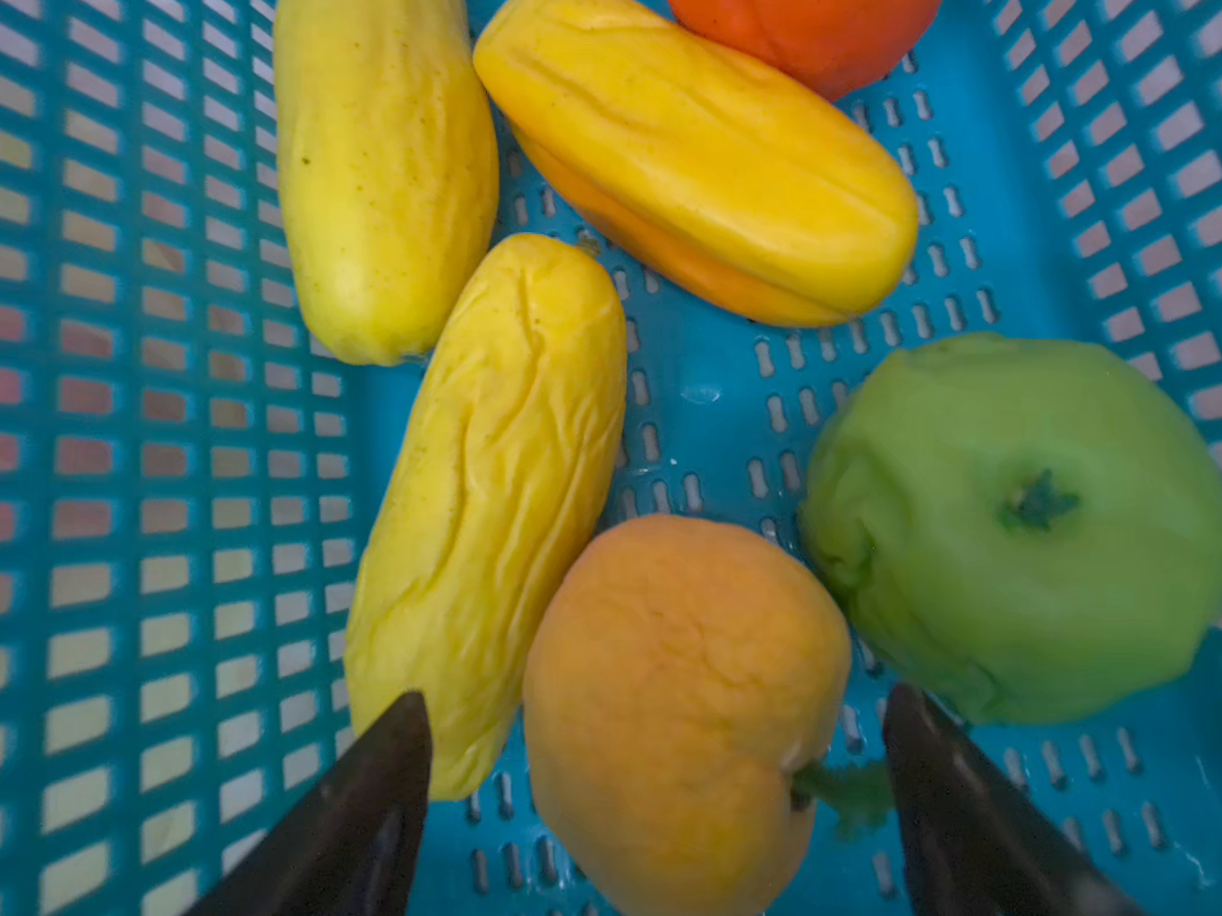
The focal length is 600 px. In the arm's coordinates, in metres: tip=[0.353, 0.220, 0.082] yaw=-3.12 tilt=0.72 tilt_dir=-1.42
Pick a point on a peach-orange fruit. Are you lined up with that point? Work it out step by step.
Peach-orange fruit: at (681, 706)
Spot straight below the gripper: (653, 731)
Error right in the image ≈ 0.004 m
Error up in the image ≈ 0.005 m
Image right, in the arm's axes = (cos(yaw), sin(yaw)) = (cos(-3.12), sin(-3.12)) = (-1.000, -0.022)
Image up, in the arm's axes = (-sin(yaw), cos(yaw)) = (0.022, -1.000)
Move = error right · image right + error up · image up = 0.004 · (-1.000, -0.022) + 0.005 · (0.022, -1.000) = (-0.004, -0.005) m
New position = tip + move = (0.353, 0.220) + (-0.004, -0.005) = (0.349, 0.215) m
Length of the move = √((-0.004)² + (-0.005)²) = 0.006 m
Lined up (within 0.02 m)? 0.006 < 0.02, so yes
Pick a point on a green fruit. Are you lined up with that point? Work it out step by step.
Green fruit: at (1018, 517)
Spot straight below the gripper: (653, 731)
Error right in the image ≈ 0.056 m
Error up in the image ≈ 0.031 m
Image right, in the arm's axes = (cos(yaw), sin(yaw)) = (cos(-3.12), sin(-3.12)) = (-1.000, -0.022)
Image up, in the arm's axes = (-sin(yaw), cos(yaw)) = (0.022, -1.000)
Move = error right · image right + error up · image up = 0.056 · (-1.000, -0.022) + 0.031 · (0.022, -1.000) = (-0.055, -0.032) m
New position = tip + move = (0.353, 0.220) + (-0.055, -0.032) = (0.298, 0.188) m
Length of the move = √((-0.055)² + (-0.032)²) = 0.064 m
Lined up (within 0.02 m)? 0.064 ≥ 0.02, so no
